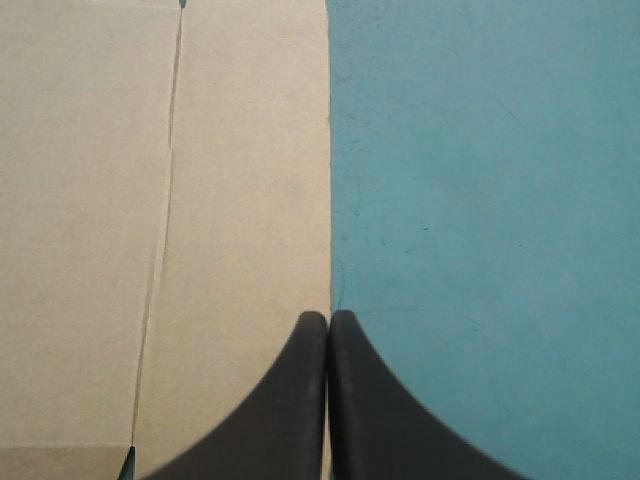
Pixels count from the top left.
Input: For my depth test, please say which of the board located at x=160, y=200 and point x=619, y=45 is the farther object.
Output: Point x=619, y=45.
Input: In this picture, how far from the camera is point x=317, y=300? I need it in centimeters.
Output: ~27.6 centimeters.
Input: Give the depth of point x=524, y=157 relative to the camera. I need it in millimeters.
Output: ~316 millimeters.
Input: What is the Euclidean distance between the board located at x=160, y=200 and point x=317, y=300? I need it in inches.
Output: ~4.3 inches.
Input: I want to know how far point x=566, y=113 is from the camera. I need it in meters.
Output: ~0.329 meters.
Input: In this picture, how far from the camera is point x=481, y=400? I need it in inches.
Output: ~10.3 inches.
